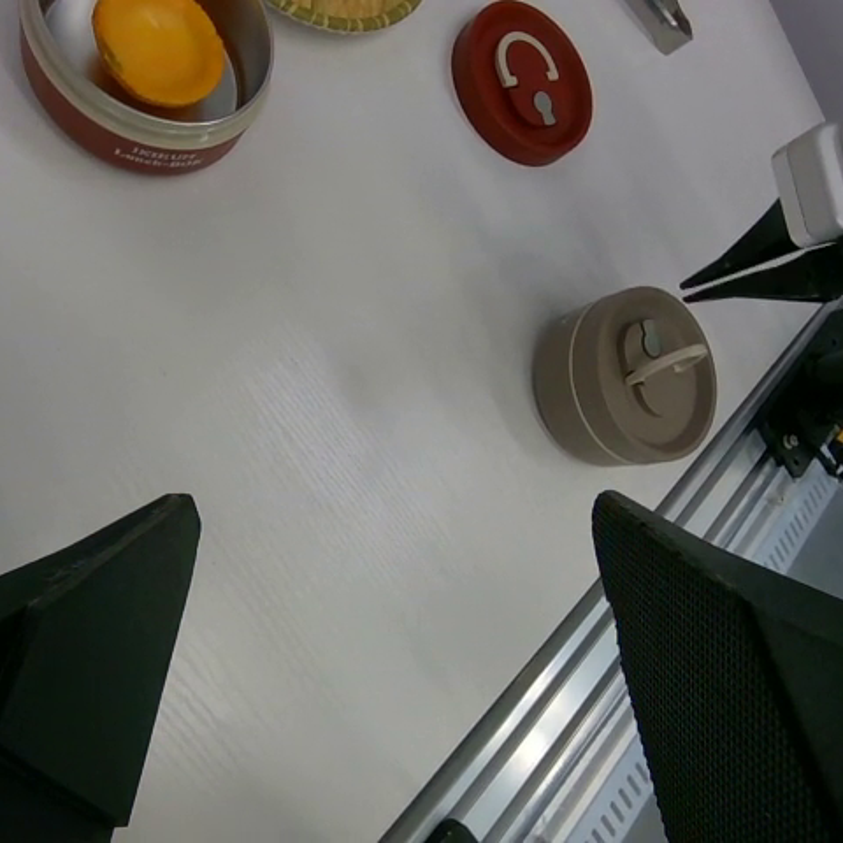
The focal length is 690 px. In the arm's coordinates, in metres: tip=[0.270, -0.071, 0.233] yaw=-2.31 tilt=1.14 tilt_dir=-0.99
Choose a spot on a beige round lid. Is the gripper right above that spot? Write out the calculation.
Beige round lid: pixel (643, 364)
Going straight down, the gripper lands at: (185, 539)
Error right in the image ≈ 0.271 m
Error up in the image ≈ 0.112 m
Image right, in the arm's axes = (cos(yaw), sin(yaw)) = (cos(-2.31), sin(-2.31)) = (-0.674, -0.739)
Image up, in the arm's axes = (-sin(yaw), cos(yaw)) = (0.739, -0.674)
Move = error right * image right + error up * image up = 0.271 * (-0.674, -0.739) + 0.112 * (0.739, -0.674) = (-0.100, -0.276) m
Target = tip + move = (0.270, -0.071) + (-0.100, -0.276) = (0.170, -0.347) m
Distance to move = sqrt((-0.100)^2 + (-0.276)^2) = 0.294 m
Lined up (within 0.02 m)? 0.294 >= 0.02, so no
